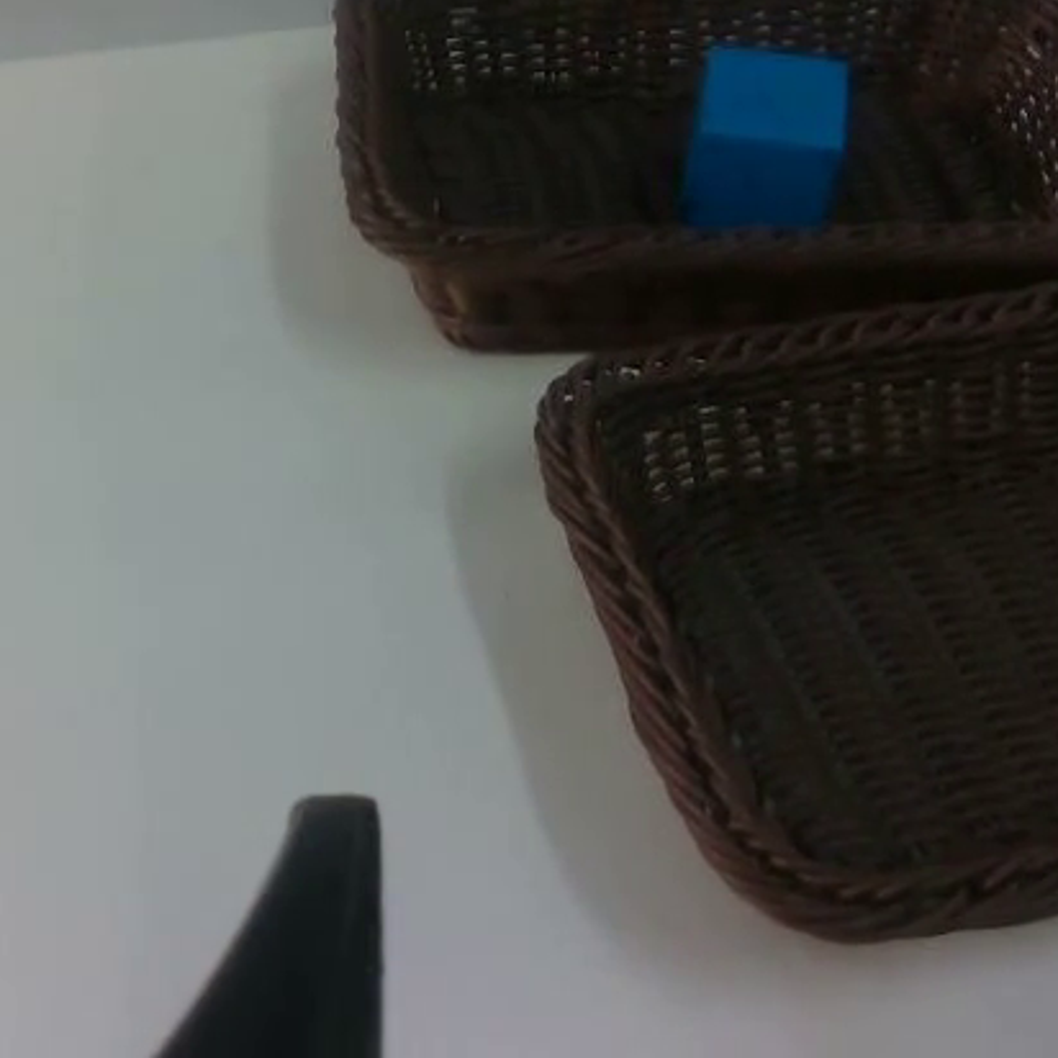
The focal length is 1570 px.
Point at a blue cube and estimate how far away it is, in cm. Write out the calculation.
Pixel: (769, 134)
Edges: (694, 133), (844, 150)
Size in pixels = √((844 − 694)² + (150 − 133)²) = 151 px
Physical size ≈ 5.1 cm
Distance from the camera = focal length × physical size / size in pixels = 1570 × 5.1 / 151 = 53.0 cm
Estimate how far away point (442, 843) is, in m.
0.445
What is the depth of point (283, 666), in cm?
48.5
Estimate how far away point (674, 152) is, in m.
0.630
